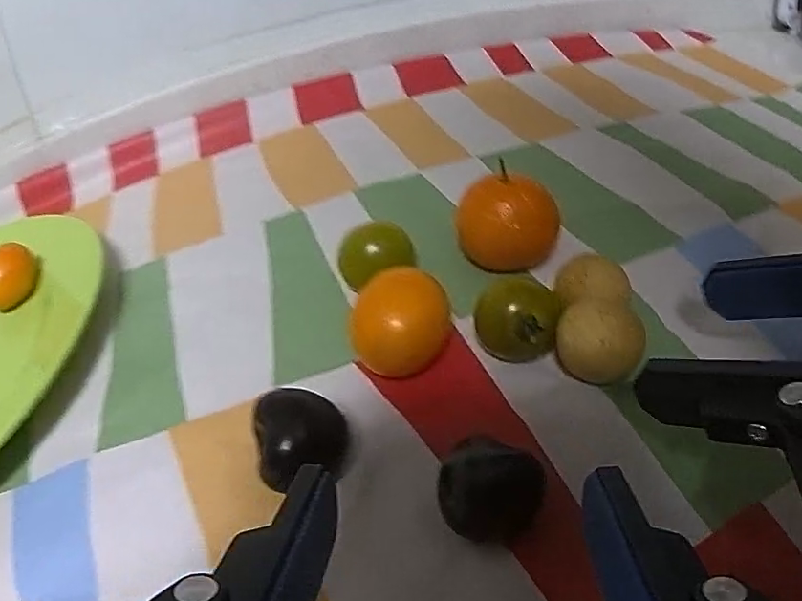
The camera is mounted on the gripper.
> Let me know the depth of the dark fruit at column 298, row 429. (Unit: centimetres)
Roughly 15.3 centimetres from the viewpoint.
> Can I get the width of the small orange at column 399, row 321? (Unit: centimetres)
It's about 3.1 centimetres across.
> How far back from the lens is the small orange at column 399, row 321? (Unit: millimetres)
180 millimetres.
